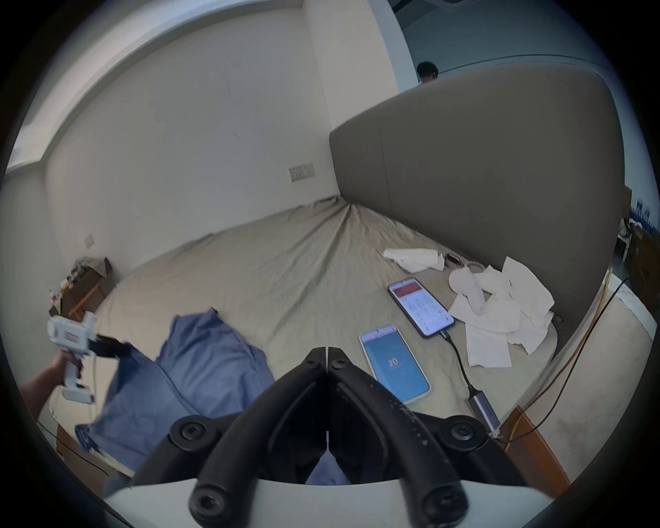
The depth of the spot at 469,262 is 438mm.
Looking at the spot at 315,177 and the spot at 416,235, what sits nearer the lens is the spot at 416,235.
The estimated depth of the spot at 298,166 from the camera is 1278mm.
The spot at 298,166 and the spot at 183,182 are 867mm apart.
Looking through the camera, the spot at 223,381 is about 287mm away.
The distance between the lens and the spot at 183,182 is 1073mm.
